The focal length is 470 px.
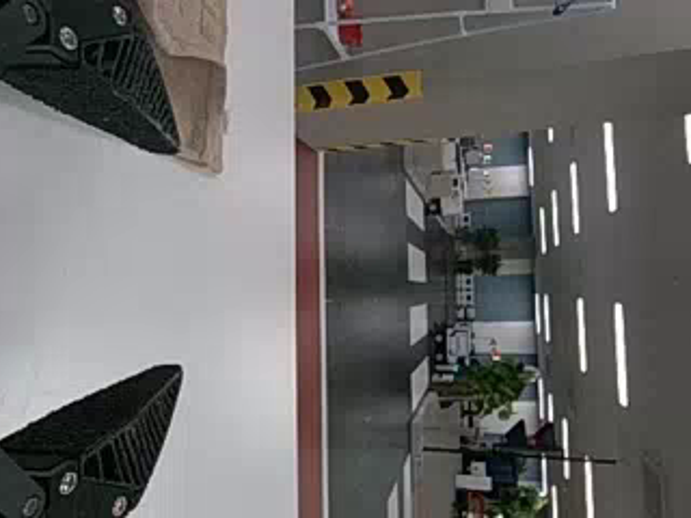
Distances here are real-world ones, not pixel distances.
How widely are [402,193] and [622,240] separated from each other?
9.376 ft

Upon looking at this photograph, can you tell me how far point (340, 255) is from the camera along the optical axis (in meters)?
3.623

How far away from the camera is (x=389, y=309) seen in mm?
5466

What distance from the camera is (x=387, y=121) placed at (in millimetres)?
2573

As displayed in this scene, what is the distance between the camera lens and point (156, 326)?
374 mm

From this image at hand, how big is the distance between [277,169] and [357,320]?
3.500m

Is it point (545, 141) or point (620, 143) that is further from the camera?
point (545, 141)

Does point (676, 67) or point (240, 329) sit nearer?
point (240, 329)

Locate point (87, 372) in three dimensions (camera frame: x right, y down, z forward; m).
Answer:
(-0.168, 0.074, 0.310)

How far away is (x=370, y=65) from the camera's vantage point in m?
2.210

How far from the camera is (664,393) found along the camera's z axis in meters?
4.410

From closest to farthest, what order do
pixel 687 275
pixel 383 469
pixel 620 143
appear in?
pixel 687 275 → pixel 383 469 → pixel 620 143

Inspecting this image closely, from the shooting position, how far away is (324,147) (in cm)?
304.3

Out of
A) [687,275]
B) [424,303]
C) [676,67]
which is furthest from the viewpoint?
[424,303]

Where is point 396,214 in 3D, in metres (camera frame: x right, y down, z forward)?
(0.654, -0.567, 5.995)

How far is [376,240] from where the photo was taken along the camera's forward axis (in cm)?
490.7

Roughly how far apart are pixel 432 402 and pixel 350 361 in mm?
5251

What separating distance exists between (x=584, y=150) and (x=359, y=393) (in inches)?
221.03

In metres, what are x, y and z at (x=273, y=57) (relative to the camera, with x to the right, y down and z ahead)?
(-0.092, -0.257, 0.597)

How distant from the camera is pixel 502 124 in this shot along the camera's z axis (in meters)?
2.617

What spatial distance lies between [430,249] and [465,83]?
7.583 meters

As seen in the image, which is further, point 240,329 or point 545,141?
point 545,141

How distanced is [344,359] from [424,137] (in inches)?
69.76
